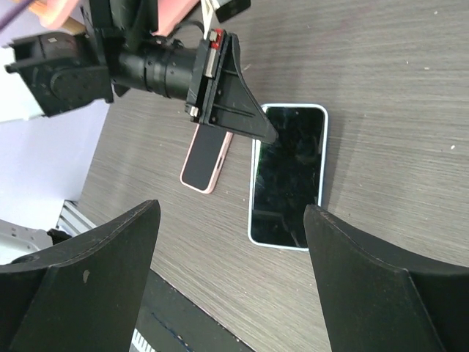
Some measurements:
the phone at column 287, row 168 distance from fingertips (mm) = 214
